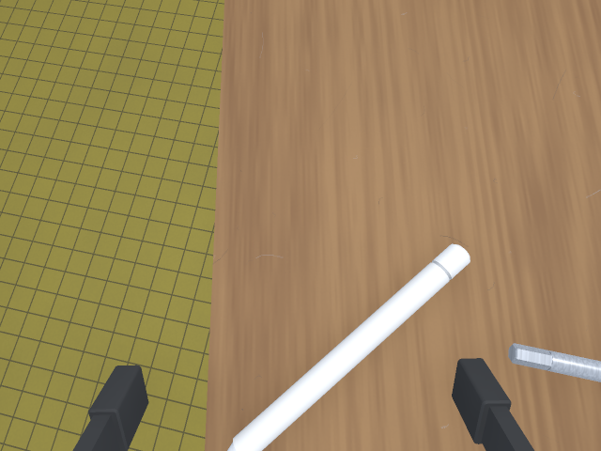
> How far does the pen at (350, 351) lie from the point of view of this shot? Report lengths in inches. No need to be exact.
5 inches
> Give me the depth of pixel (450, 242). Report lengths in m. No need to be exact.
0.13 metres
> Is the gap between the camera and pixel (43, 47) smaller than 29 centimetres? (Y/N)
Y
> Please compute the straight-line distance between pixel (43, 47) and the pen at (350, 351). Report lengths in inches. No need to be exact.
7 inches
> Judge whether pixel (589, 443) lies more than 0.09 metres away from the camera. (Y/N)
Y
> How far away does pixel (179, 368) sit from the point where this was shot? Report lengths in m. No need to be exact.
0.13 metres
